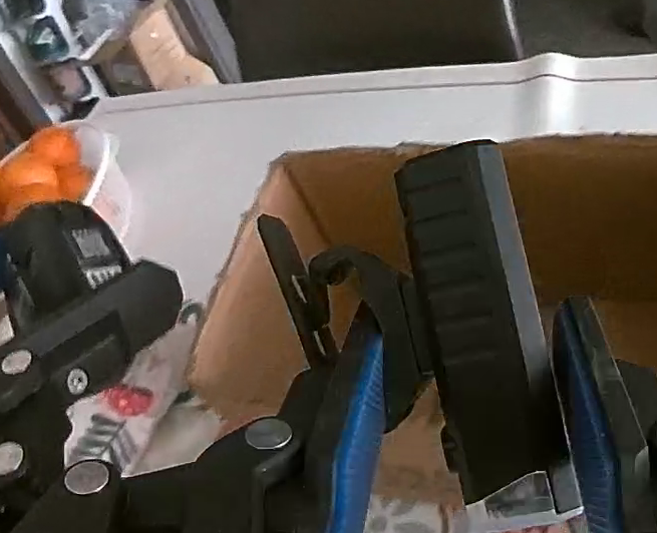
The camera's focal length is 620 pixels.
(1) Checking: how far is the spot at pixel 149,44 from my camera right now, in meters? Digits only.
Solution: 1.736
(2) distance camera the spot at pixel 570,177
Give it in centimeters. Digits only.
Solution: 28.5
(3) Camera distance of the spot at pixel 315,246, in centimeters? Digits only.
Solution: 38.1
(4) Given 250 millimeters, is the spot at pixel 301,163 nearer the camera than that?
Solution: no
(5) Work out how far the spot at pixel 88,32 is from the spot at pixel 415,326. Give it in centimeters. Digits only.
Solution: 190.9
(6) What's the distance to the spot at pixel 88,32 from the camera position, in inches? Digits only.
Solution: 67.6
